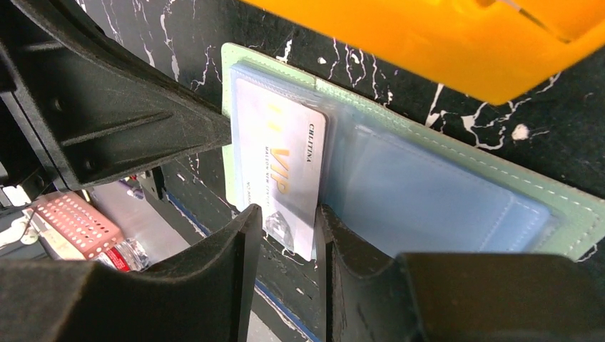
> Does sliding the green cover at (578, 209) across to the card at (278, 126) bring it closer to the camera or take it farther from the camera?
Farther.
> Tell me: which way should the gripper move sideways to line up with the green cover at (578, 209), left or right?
Right.
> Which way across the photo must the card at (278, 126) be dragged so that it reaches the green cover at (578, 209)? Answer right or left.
Right.
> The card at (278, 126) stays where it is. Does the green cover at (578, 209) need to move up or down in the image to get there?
Up.
